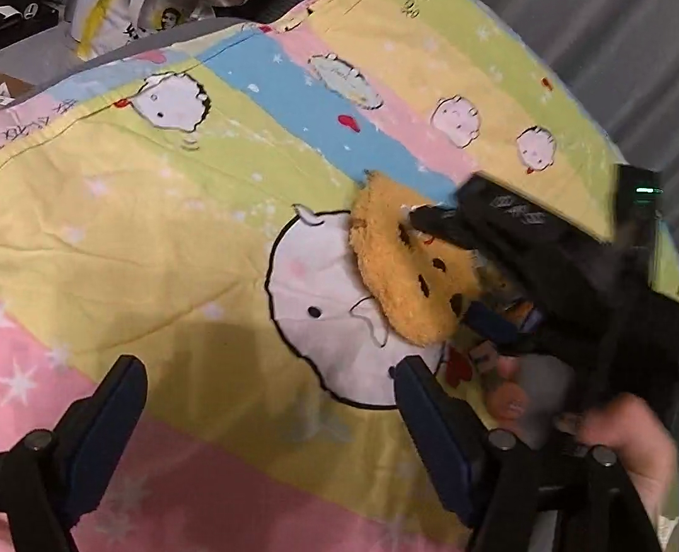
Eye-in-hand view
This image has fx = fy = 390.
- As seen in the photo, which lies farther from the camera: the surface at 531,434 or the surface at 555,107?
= surface at 555,107
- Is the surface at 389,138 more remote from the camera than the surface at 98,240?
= Yes
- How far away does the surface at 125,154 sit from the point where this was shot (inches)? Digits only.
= 7.3
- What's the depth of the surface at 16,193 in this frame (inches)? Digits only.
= 5.3
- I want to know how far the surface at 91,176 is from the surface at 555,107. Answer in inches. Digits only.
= 24.1
